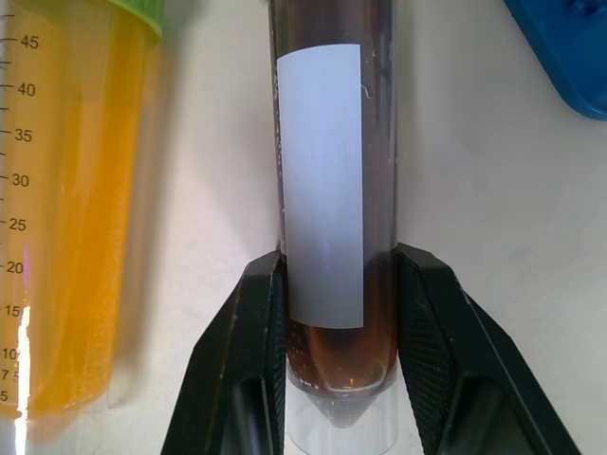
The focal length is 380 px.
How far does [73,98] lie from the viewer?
85mm

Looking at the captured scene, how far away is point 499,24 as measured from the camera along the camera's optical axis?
104 mm

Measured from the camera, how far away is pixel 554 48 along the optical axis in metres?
0.10

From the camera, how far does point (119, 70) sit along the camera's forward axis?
0.09 m

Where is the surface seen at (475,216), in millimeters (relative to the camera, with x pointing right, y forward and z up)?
(51, 107, 3)

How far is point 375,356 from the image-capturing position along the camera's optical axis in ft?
0.27

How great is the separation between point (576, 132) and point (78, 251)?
138mm

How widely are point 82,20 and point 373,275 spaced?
8.6cm

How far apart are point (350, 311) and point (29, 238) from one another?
7.4 cm

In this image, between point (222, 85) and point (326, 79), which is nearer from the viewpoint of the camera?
point (326, 79)

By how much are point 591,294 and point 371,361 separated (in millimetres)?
76

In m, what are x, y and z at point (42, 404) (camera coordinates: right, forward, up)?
(-0.062, 0.090, -0.043)

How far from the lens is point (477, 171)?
10.6cm

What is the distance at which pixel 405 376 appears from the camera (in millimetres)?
84

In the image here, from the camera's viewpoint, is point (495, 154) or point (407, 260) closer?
point (407, 260)

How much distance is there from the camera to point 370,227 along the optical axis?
7.7 centimetres

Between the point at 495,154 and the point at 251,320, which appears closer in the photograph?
the point at 251,320

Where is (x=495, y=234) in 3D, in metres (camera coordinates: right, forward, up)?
(0.057, 0.108, -0.003)

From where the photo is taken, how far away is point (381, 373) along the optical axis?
0.08 meters

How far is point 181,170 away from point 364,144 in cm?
5.8

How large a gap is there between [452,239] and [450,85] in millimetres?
43
